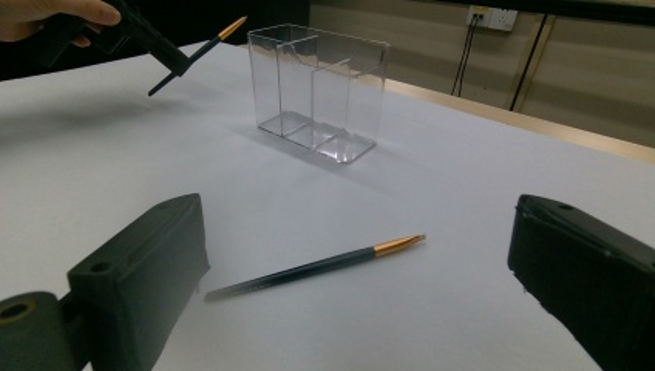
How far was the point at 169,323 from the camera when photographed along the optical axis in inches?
2.75

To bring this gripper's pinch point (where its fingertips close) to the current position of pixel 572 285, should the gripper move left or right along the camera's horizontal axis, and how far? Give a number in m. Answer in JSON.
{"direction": "right", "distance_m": 0.042}

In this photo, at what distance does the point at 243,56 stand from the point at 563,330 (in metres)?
0.592

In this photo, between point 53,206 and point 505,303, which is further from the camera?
point 53,206

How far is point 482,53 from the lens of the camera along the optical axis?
1.347 m

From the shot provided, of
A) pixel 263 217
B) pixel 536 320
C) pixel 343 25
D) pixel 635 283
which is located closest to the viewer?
pixel 635 283

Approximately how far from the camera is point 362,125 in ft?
1.027

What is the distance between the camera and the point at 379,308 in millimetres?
194

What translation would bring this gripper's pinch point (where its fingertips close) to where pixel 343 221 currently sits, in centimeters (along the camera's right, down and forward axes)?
(0.4, 2.2, 14.2)

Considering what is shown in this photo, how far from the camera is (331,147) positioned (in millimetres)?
318

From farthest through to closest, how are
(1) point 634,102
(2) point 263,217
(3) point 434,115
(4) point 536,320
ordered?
1. (1) point 634,102
2. (3) point 434,115
3. (2) point 263,217
4. (4) point 536,320

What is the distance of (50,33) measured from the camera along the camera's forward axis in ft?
1.101

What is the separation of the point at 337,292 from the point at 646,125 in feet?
4.881

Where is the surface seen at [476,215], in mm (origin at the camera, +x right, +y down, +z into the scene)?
(118, 24, 263)

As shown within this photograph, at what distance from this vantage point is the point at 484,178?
0.306m

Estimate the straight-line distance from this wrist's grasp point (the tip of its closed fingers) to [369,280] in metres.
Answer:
0.113

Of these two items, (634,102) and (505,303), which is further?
(634,102)

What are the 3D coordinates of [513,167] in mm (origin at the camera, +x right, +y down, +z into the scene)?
(180, -16, 322)

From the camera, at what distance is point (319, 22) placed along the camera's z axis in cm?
174.1

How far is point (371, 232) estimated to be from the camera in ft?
0.806

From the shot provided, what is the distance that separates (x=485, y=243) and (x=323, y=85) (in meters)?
0.179

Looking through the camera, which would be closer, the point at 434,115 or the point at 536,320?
the point at 536,320

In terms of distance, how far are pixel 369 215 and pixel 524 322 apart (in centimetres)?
11.9

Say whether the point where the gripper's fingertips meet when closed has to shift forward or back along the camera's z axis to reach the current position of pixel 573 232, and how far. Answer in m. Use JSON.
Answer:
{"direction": "back", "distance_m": 0.044}

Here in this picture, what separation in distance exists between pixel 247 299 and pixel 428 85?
5.037 feet

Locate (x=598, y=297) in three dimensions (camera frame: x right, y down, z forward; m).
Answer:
(0.052, 0.022, 0.063)

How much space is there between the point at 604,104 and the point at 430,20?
72.7cm
